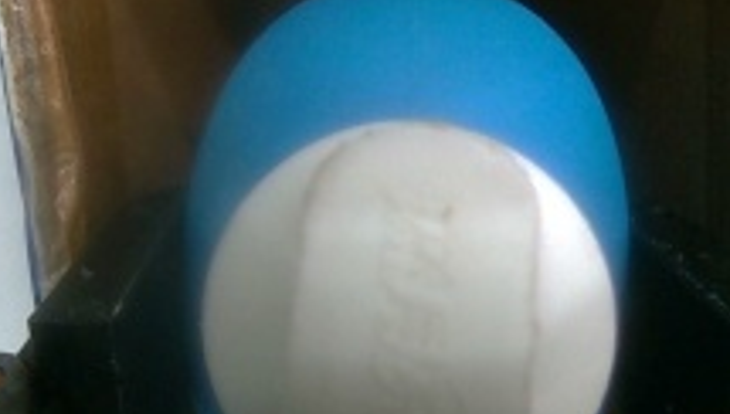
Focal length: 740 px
(1) Looking at this photo, is the blue egg at pixel (409, 283) or the open cardboard box at pixel (110, 66) farther from where the picture was taken?
Options: the blue egg | the open cardboard box
Solution: the open cardboard box
(2) 6 cm — is pixel (687, 147) closer than that to the camera?
Options: No | Yes
Solution: No
(3) What depth does the camera see pixel (422, 330) at?
Options: 6.8 cm | 14.7 cm | 31.4 cm | 67.3 cm
Solution: 6.8 cm
(4) Which is nearest the camera out of pixel (45, 32) and pixel (123, 42)?
Options: pixel (45, 32) | pixel (123, 42)
Solution: pixel (45, 32)
(5) If I'm looking through this camera, how far away is pixel (724, 412)?
Options: 32.2 cm | 66.8 cm | 7.5 cm | 15.5 cm
Solution: 7.5 cm
(6) Tell me the distance from the camera to pixel (453, 242).
Options: 35.5 cm | 11.8 cm | 20.5 cm | 6.8 cm
Solution: 6.8 cm
(7) Along the viewing direction, how far away is pixel (398, 334)?
Options: 29.9 cm | 3.3 cm | 14.3 cm | 6.9 cm
Solution: 6.9 cm
(8) Taking depth into account, what's the distance between pixel (422, 330) and pixel (687, 147)?
Options: 6.9 cm | 4.0 cm
Solution: 6.9 cm
